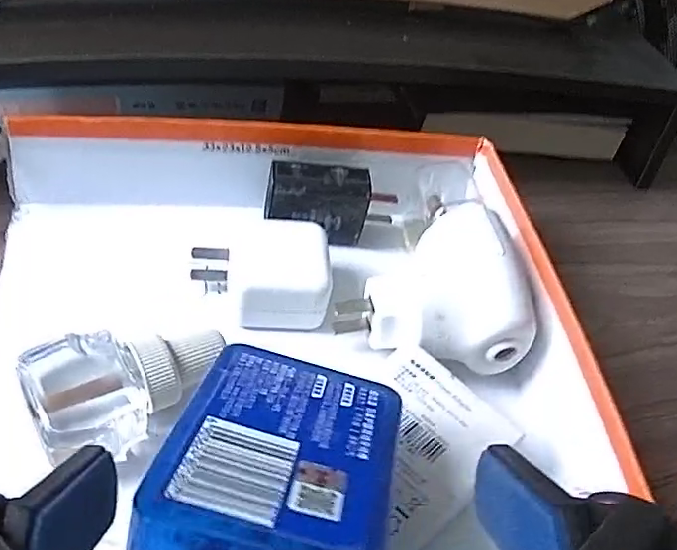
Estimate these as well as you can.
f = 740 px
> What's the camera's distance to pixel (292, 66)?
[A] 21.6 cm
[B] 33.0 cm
[B] 33.0 cm
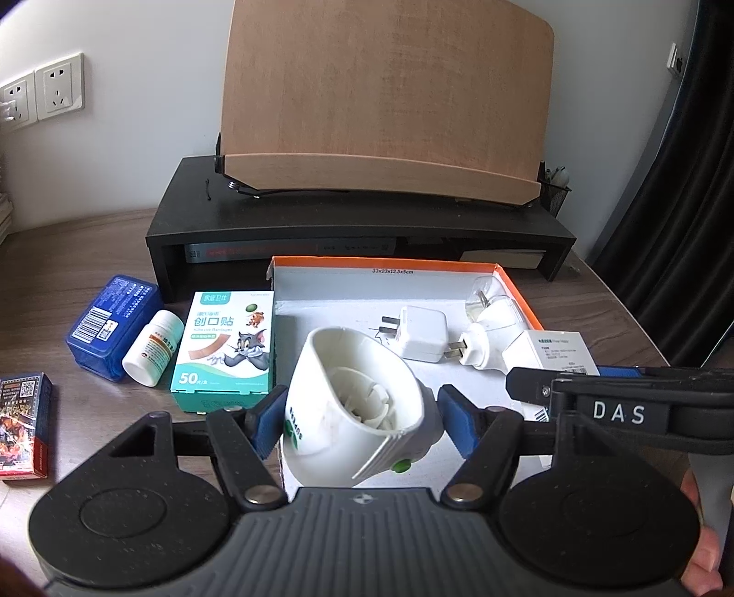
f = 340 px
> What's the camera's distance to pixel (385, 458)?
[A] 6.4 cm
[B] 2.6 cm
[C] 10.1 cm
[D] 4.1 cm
[C] 10.1 cm
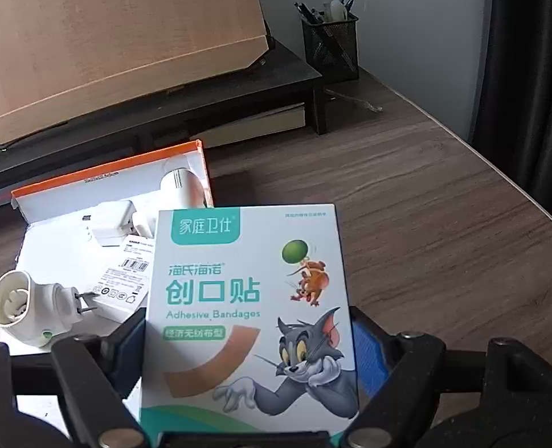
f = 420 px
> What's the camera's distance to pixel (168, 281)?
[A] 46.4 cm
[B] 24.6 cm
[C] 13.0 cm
[C] 13.0 cm
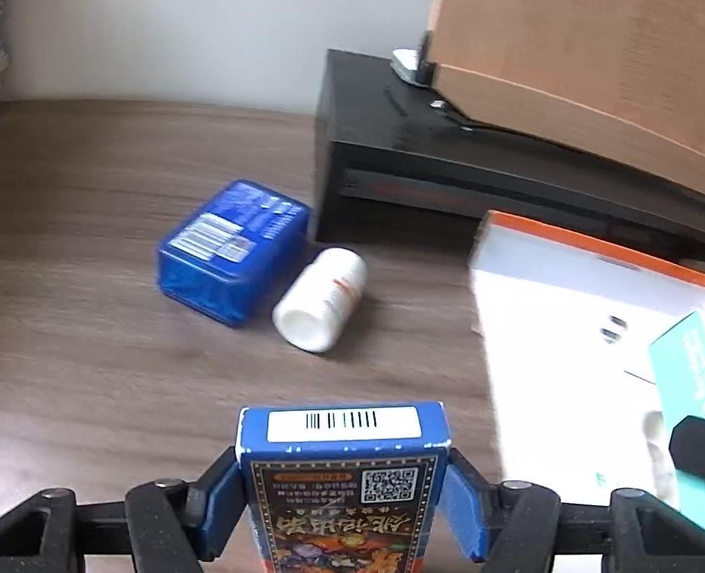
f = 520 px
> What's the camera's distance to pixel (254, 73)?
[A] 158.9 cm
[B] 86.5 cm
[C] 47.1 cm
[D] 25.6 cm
[C] 47.1 cm
